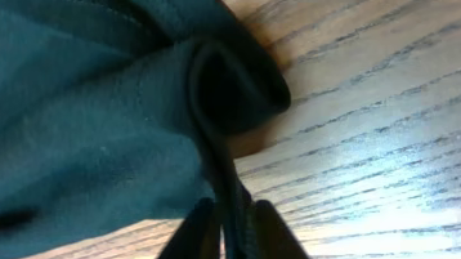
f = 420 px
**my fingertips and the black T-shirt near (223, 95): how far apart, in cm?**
The black T-shirt near (223, 95) is 4.3 centimetres away.

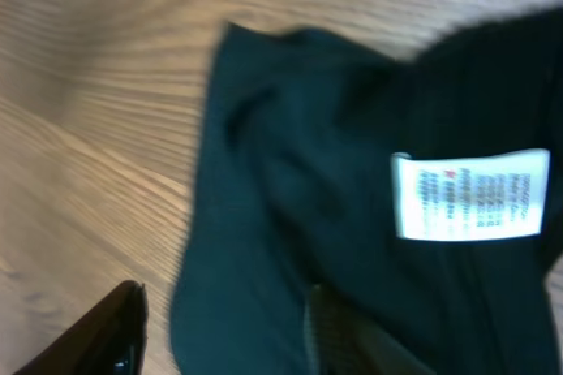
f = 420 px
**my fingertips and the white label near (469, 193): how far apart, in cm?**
The white label near (469, 193) is 13.8 centimetres away.

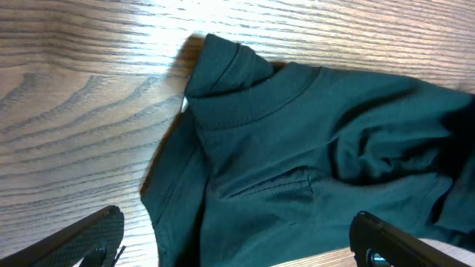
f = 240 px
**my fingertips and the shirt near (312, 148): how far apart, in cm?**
The shirt near (312, 148) is 12.9 centimetres away.

